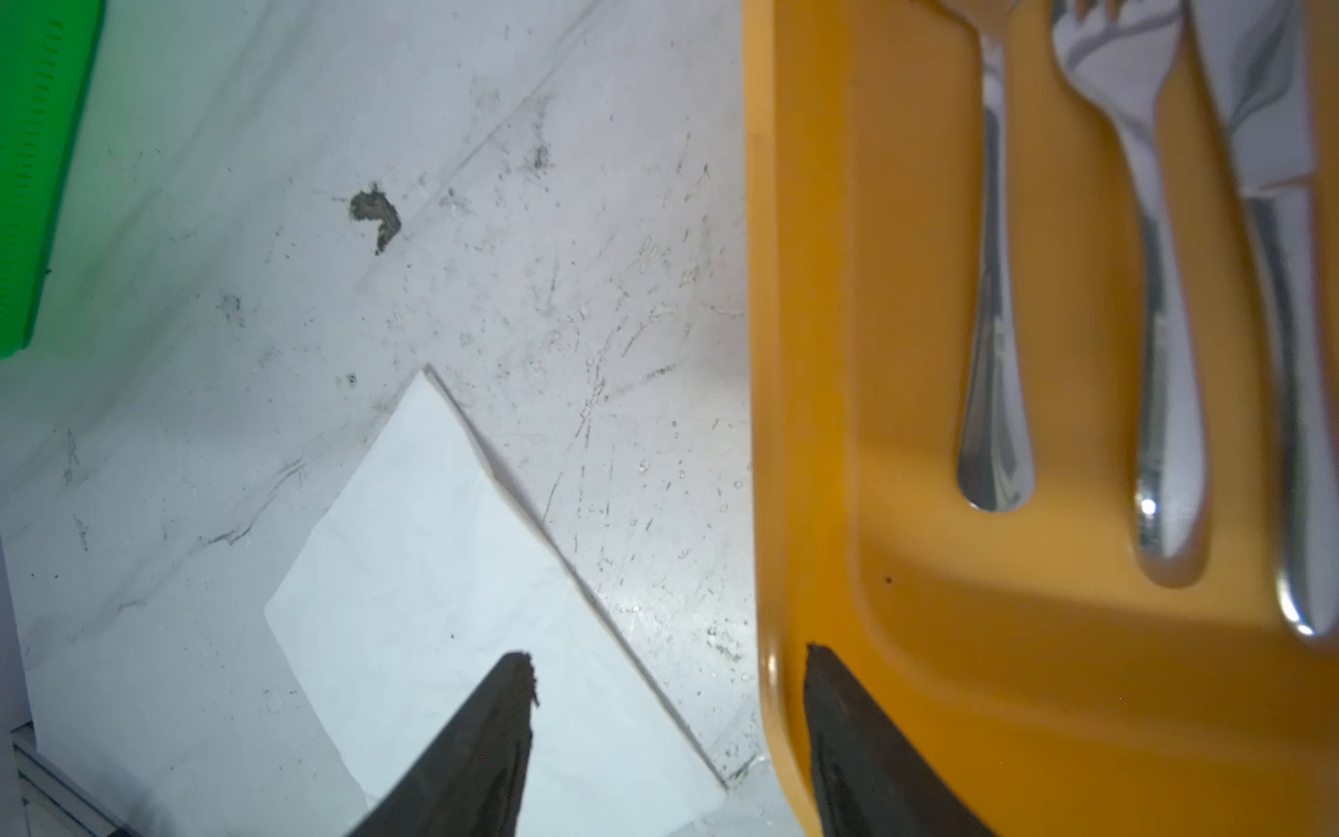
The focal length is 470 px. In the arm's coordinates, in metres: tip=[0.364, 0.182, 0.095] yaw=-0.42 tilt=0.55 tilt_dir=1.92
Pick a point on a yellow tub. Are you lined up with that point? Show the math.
Yellow tub: at (869, 363)
Where the gripper would land: (740, 545)
Offset right in the image: about 0.038 m
Offset up in the image: about 0.059 m
Image right, in the arm's axes = (cos(yaw), sin(yaw)) = (cos(-0.42), sin(-0.42)) = (0.913, -0.408)
Image up, in the arm's axes = (-sin(yaw), cos(yaw)) = (0.408, 0.913)
Move = offset right * image right + offset up * image up = 0.038 * (0.913, -0.408) + 0.059 * (0.408, 0.913) = (0.059, 0.038) m
New position = tip + move = (0.364, 0.182) + (0.059, 0.038) = (0.423, 0.220) m
Distance to move = sqrt(0.059^2 + 0.038^2) = 0.070 m
Lined up (within 0.02 m)? 0.070 >= 0.02, so no
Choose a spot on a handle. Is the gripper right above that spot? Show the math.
Handle: at (992, 363)
Where the gripper would land: (740, 545)
Offset right in the image: about 0.069 m
Offset up in the image: about 0.058 m
Image right, in the arm's axes = (cos(yaw), sin(yaw)) = (cos(-0.42), sin(-0.42)) = (0.913, -0.408)
Image up, in the arm's axes = (-sin(yaw), cos(yaw)) = (0.408, 0.913)
Move = offset right * image right + offset up * image up = 0.069 * (0.913, -0.408) + 0.058 * (0.408, 0.913) = (0.087, 0.025) m
New position = tip + move = (0.364, 0.182) + (0.087, 0.025) = (0.451, 0.207) m
Distance to move = sqrt(0.087^2 + 0.025^2) = 0.091 m
Lined up (within 0.02 m)? 0.091 >= 0.02, so no
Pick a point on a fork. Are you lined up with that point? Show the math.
Fork: at (1151, 290)
Where the gripper would land: (740, 545)
Offset right in the image: about 0.100 m
Offset up in the image: about 0.074 m
Image right, in the arm's axes = (cos(yaw), sin(yaw)) = (cos(-0.42), sin(-0.42)) = (0.913, -0.408)
Image up, in the arm's axes = (-sin(yaw), cos(yaw)) = (0.408, 0.913)
Move = offset right * image right + offset up * image up = 0.100 * (0.913, -0.408) + 0.074 * (0.408, 0.913) = (0.121, 0.027) m
New position = tip + move = (0.364, 0.182) + (0.121, 0.027) = (0.485, 0.209) m
Distance to move = sqrt(0.121^2 + 0.027^2) = 0.124 m
Lined up (within 0.02 m)? 0.124 >= 0.02, so no
